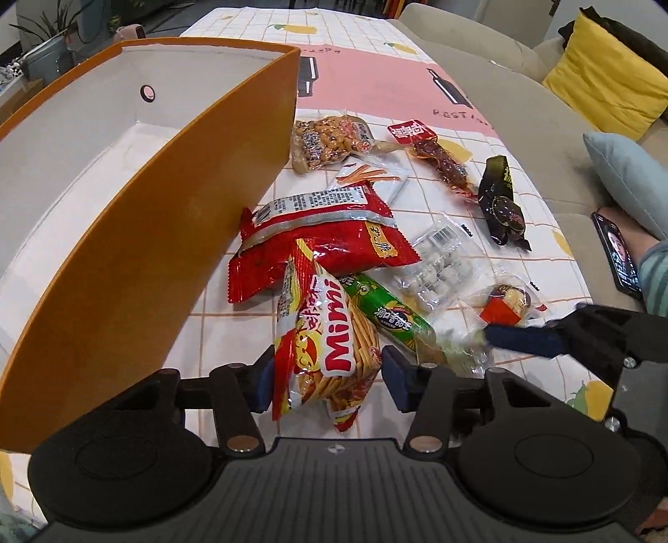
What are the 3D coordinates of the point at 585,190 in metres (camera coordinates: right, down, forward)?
(0.436, -0.155, 0.400)

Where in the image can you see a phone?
(618, 255)

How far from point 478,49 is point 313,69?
2.424 feet

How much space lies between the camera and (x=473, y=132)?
381 mm

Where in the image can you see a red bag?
(329, 238)

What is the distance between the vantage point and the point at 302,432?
167 mm

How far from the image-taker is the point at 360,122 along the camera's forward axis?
0.322m

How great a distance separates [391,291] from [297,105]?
0.882ft

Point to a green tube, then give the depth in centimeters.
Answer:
(388, 313), 19.3 centimeters

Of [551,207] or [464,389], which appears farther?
[551,207]

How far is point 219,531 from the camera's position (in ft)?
0.115

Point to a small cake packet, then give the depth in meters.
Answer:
(507, 303), 0.203 meters

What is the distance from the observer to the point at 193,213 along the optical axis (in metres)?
0.151

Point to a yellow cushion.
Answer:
(606, 92)

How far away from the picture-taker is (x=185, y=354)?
0.177 metres

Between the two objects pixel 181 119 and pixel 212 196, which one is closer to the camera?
pixel 212 196

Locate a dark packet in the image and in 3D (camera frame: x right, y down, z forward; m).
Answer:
(503, 205), at (0.161, -0.071, 0.263)

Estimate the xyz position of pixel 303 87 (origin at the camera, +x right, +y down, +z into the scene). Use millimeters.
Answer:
(-45, -264, 369)

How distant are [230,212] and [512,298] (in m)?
0.213

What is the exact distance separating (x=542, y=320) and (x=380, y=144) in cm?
23.2

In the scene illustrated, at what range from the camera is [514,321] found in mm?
197

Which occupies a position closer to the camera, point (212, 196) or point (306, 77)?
point (212, 196)

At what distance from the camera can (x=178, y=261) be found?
0.154m
